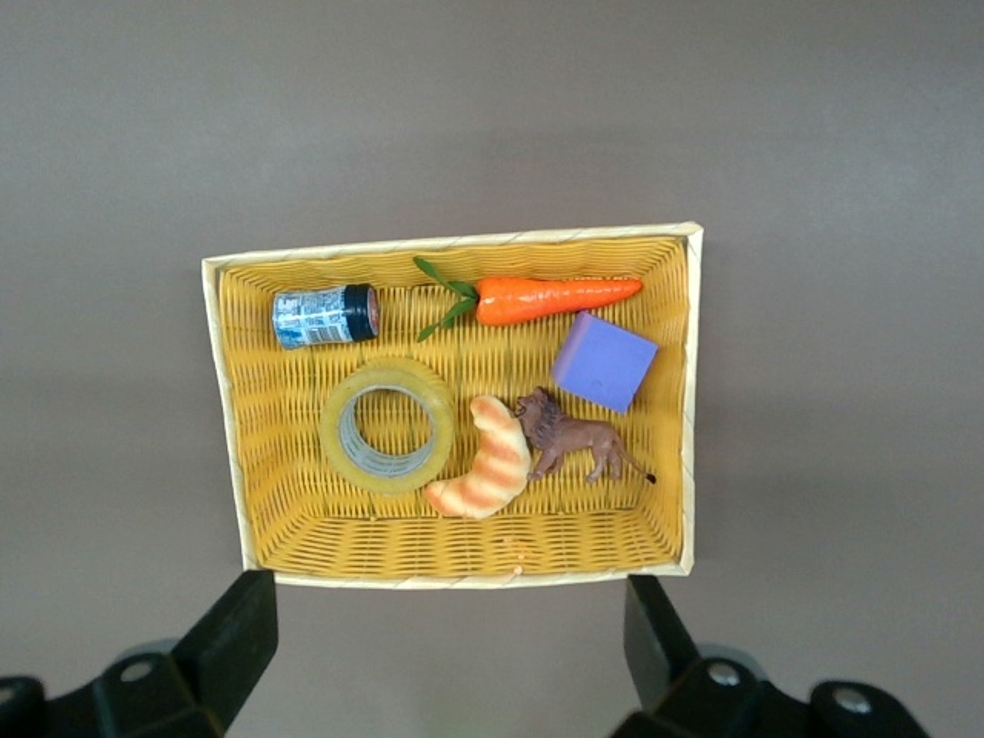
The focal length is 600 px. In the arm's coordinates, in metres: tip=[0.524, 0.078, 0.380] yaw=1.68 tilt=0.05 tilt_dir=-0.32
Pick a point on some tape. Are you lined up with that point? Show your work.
Tape: at (377, 472)
Going straight down, the gripper lands at: (489, 368)
Offset right in the image ≈ -0.097 m
Offset up in the image ≈ -0.083 m
Image right, in the arm's axes = (cos(yaw), sin(yaw)) = (cos(1.68), sin(1.68)) = (-0.109, 0.994)
Image up, in the arm's axes = (-sin(yaw), cos(yaw)) = (-0.994, -0.109)
Move = offset right × image right + offset up × image up = -0.097 × (-0.109, 0.994) + (-0.083) × (-0.994, -0.109) = (0.093, -0.087) m
Goal = tip + move = (0.524, 0.078) + (0.093, -0.087) = (0.617, -0.009) m
Length of the move = √(0.093² + (-0.087)²) = 0.127 m
Lined up (within 0.02 m)? 0.127 ≥ 0.02, so no
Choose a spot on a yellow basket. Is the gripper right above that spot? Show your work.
Yellow basket: at (312, 529)
Going straight down, the gripper lands at: (489, 368)
Offset right in the image ≈ -0.166 m
Offset up in the image ≈ -0.147 m
Image right, in the arm's axes = (cos(yaw), sin(yaw)) = (cos(1.68), sin(1.68)) = (-0.109, 0.994)
Image up, in the arm's axes = (-sin(yaw), cos(yaw)) = (-0.994, -0.109)
Move = offset right × image right + offset up × image up = -0.166 × (-0.109, 0.994) + (-0.147) × (-0.994, -0.109) = (0.164, -0.149) m
Goal = tip + move = (0.524, 0.078) + (0.164, -0.149) = (0.688, -0.071) m
Length of the move = √(0.164² + (-0.149)²) = 0.222 m
Lined up (within 0.02 m)? 0.222 ≥ 0.02, so no
